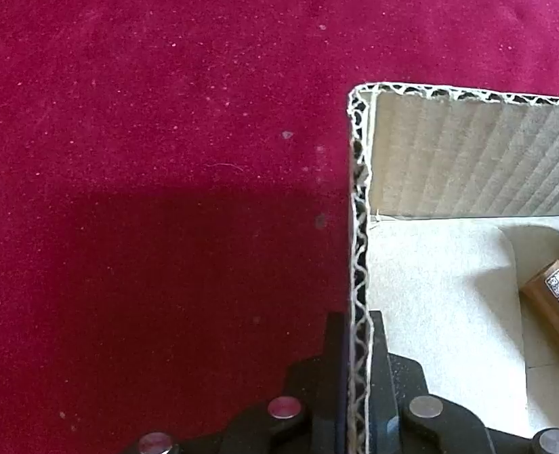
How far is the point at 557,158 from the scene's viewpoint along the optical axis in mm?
96

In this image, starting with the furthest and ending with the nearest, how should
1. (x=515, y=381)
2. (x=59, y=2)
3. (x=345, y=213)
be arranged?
(x=59, y=2)
(x=345, y=213)
(x=515, y=381)

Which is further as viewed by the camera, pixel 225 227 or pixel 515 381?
pixel 225 227

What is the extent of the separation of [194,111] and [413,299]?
11.5cm

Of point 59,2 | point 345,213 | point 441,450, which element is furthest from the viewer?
point 59,2

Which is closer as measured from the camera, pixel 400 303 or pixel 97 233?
pixel 400 303

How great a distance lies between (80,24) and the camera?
209 mm

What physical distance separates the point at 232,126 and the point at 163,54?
0.061 metres

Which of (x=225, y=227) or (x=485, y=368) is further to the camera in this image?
(x=225, y=227)

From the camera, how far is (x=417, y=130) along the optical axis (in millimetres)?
93

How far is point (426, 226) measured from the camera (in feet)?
0.444

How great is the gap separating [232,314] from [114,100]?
11.5 centimetres

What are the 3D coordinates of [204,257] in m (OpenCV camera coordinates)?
(-0.027, 0.011, 0.146)

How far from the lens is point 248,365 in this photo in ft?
0.430

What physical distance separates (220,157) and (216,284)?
0.049m

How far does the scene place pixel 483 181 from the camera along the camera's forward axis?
111 millimetres

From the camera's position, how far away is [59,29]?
0.694 feet

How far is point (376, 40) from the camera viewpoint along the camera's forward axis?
0.561 ft

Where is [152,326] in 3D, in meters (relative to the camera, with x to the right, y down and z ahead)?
(-0.046, 0.035, 0.140)

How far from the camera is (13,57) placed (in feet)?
0.697

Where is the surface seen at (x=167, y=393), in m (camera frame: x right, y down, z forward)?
(-0.040, 0.056, 0.132)

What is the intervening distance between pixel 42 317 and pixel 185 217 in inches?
2.95

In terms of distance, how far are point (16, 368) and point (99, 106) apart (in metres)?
0.123
